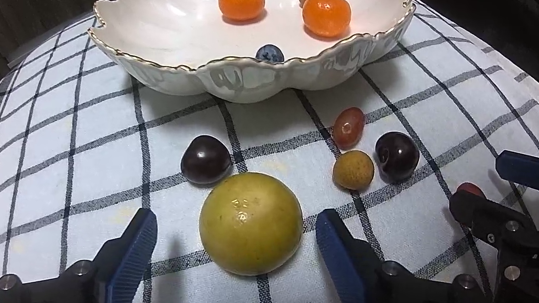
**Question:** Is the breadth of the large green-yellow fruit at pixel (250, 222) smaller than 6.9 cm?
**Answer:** yes

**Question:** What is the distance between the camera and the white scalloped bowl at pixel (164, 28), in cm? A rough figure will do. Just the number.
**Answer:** 27

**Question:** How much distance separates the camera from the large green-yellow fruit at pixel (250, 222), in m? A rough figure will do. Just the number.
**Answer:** 0.11

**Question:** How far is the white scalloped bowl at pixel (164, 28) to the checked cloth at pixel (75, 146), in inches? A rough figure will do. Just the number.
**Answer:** 6

